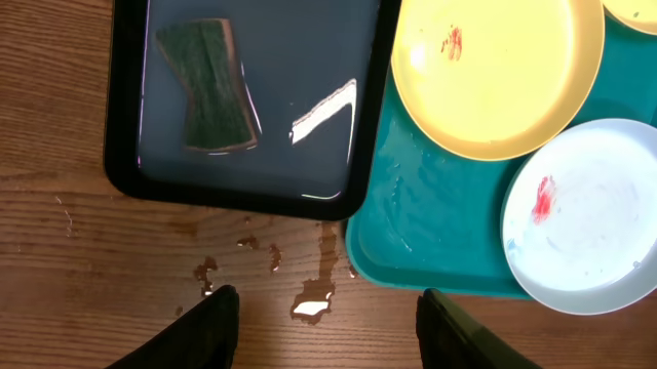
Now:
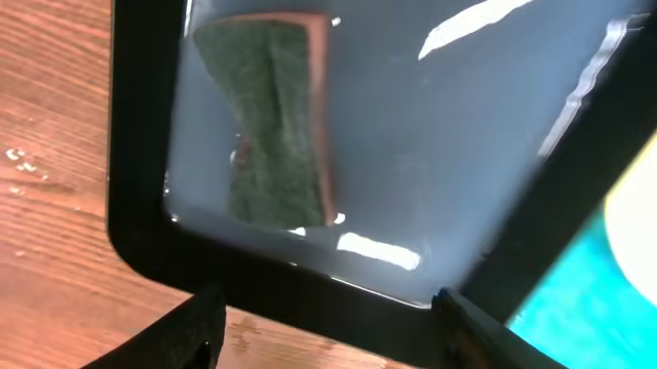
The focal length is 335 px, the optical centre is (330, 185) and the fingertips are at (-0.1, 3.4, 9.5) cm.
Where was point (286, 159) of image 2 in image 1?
[220, 100]
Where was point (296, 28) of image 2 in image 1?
[215, 21]
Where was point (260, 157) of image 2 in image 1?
[204, 96]
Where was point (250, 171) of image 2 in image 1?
[199, 110]
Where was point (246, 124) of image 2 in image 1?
[193, 79]
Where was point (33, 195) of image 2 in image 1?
[18, 186]
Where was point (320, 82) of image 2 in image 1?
[232, 54]
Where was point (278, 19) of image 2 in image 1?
[204, 20]
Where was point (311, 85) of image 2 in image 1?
[228, 54]
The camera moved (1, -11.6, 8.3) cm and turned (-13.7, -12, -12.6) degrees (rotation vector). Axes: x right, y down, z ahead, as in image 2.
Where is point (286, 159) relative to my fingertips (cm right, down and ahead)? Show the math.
Same point in image 1: (220, 100)
Lens distortion: small
With the camera's turn undone = (220, 100) rotated by (13.7, 12, 12.6) degrees = (318, -3)
Shift in y = -3 - 159 = -162 px
Pixels from centre = -3 - 185 = -188 px
Depth = (focal length * move down - pixels from centre * move ahead) / shift = (335 * (-11.6) - (-188) * 8.3) / (-162) = (-3886 - (-1560.4)) / (-162) = -2325.6 / (-162) = 14.4 cm
Right of the camera = (x - centre x) * depth / focal length = (286 - 330) * 14.4 / 335 = -1.9 cm
Down from the camera = (y - centre y) * depth / focal length = (159 - 185) * 14.4 / 335 = -1.1 cm
Offset = (right, down, depth) - fingertips = (-1.9, -1.1, 14.4) - (-0.1, 3.4, 9.5) = (-1.8, -4.5, 4.9) cm
Between the fingers? no
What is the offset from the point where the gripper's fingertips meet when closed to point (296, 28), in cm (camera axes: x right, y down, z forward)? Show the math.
Same point in image 1: (215, 21)
Lens distortion: small
With the camera's turn undone = (215, 21) rotated by (13.7, 12, 12.6) degrees = (328, -101)
Shift in y = -101 - 28 = -129 px
Pixels from centre = -101 - 185 = -286 px
Depth = (focal length * move down - pixels from centre * move ahead) / shift = (335 * (-11.6) - (-286) * 8.3) / (-129) = (-3886 - (-2373.8)) / (-129) = -1512.2 / (-129) = 11.7 cm
Right of the camera = (x - centre x) * depth / focal length = (296 - 330) * 11.7 / 335 = -1.2 cm
Down from the camera = (y - centre y) * depth / focal length = (28 - 185) * 11.7 / 335 = -5.5 cm
Offset = (right, down, depth) - fingertips = (-1.2, -5.5, 11.7) - (-0.1, 3.4, 9.5) = (-1.1, -8.9, 2.2) cm
Between the fingers? no
